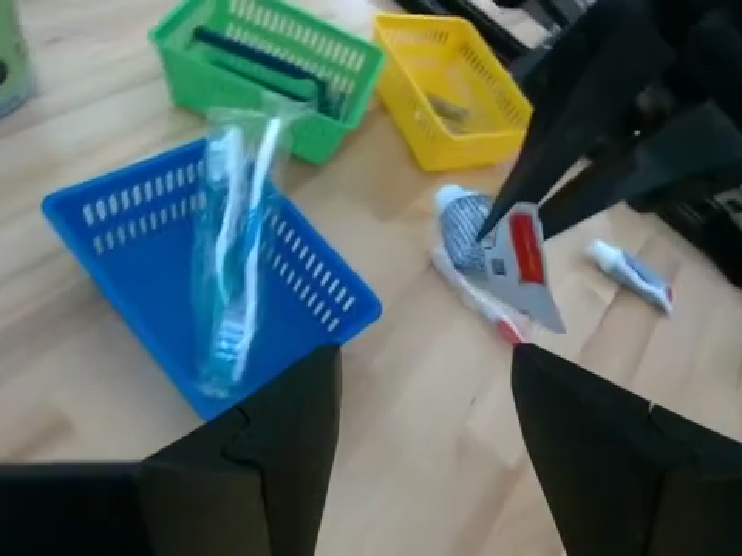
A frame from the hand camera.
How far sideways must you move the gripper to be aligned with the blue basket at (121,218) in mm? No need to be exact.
My estimate is 164 mm left.

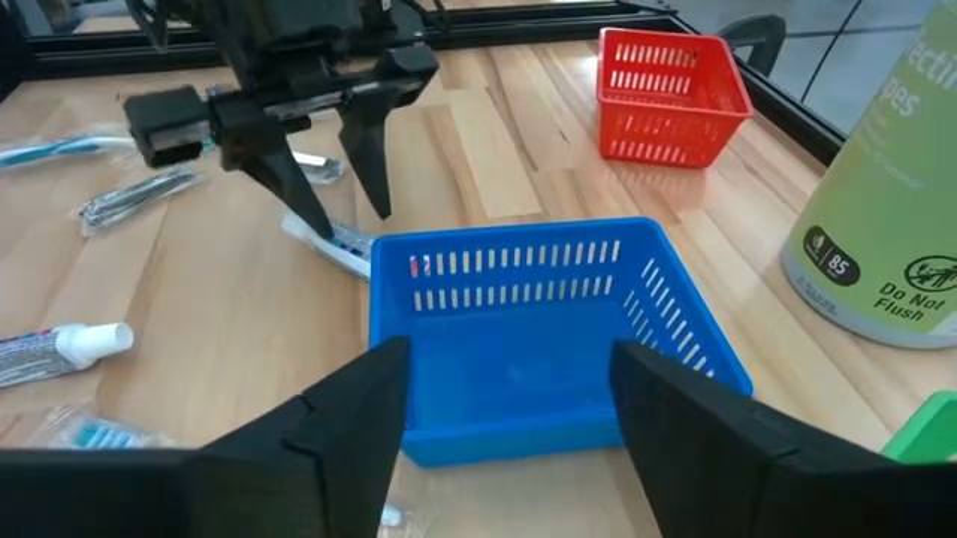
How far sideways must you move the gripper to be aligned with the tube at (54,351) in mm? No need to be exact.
My estimate is 226 mm left.

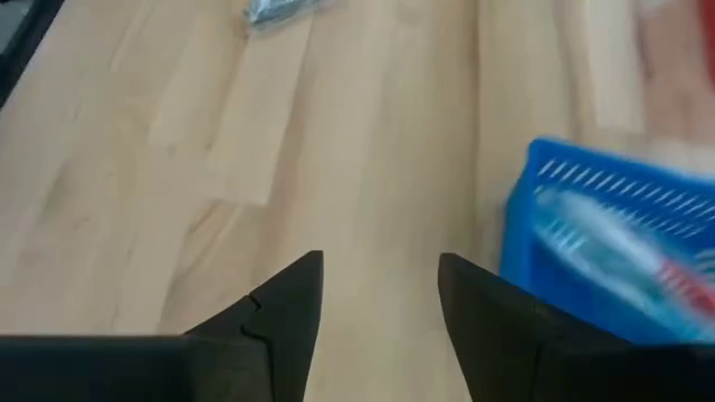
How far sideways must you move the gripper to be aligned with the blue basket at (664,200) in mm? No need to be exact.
My estimate is 175 mm right.

